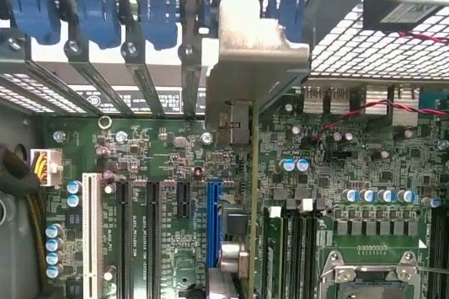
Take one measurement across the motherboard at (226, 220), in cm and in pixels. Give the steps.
Actual size ≈ 27.5 cm
Edge pixels: (47, 214), (432, 229)
Size in the image = sqrt((432 - 47)^2 + (229 - 214)^2) = 385 px
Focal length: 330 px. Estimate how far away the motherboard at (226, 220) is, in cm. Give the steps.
Distance = focal length * actual size / size in the image = 330 * 27.5 / 385 = 23.6 cm
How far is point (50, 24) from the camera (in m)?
0.10
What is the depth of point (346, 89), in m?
0.21
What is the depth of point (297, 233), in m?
0.23
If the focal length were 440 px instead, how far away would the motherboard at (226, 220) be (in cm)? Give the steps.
Distance = focal length * actual size / size in the image = 440 * 27.5 / 385 = 31.4 cm
